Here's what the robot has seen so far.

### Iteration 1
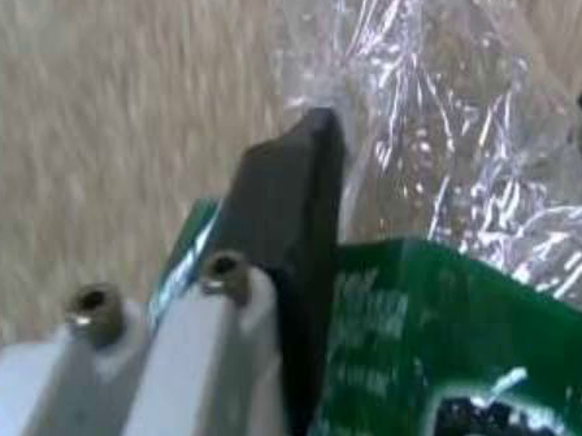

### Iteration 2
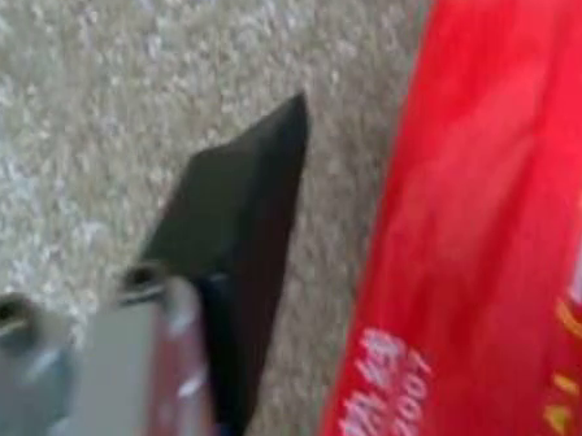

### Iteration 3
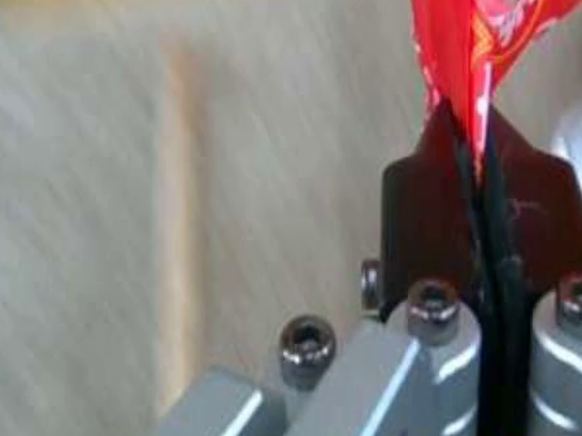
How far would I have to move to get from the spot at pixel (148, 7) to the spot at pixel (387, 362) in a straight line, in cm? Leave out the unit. 42.6
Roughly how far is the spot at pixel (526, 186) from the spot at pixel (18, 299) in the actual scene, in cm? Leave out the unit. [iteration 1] 12.5
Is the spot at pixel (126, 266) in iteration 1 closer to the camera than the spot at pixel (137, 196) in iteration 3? Yes.
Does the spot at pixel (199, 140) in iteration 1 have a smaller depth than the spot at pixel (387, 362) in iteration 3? No.
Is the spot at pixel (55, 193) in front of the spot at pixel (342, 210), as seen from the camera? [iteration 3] No.
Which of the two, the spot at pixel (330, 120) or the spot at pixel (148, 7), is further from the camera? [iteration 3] spot at pixel (148, 7)
